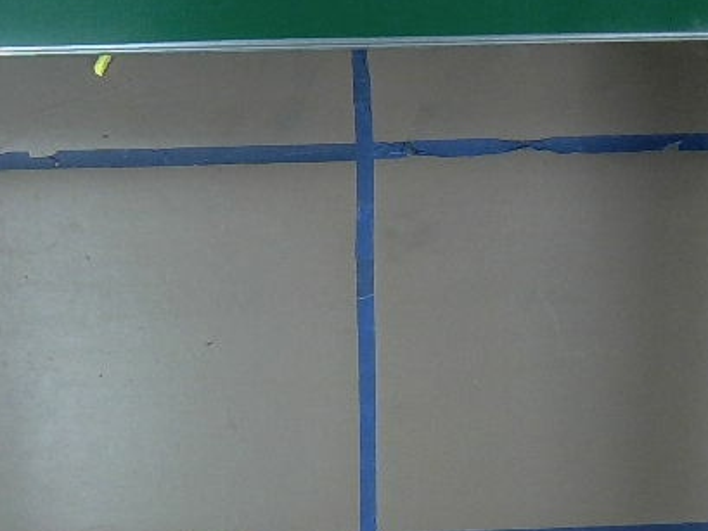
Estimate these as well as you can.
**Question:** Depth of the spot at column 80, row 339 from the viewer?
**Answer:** The camera is 0.47 meters from the spot at column 80, row 339.

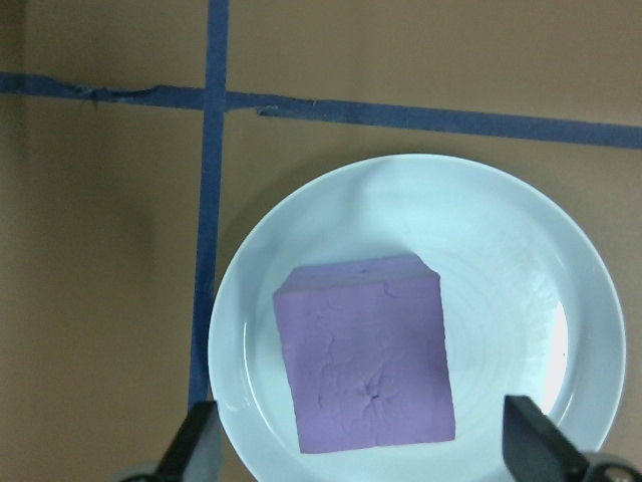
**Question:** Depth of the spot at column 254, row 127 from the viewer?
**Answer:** The camera is 0.22 meters from the spot at column 254, row 127.

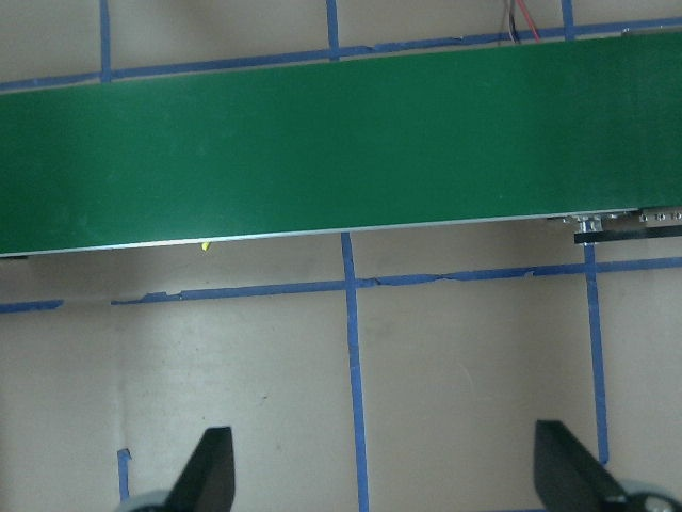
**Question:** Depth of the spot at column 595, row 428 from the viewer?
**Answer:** The camera is 0.49 meters from the spot at column 595, row 428.

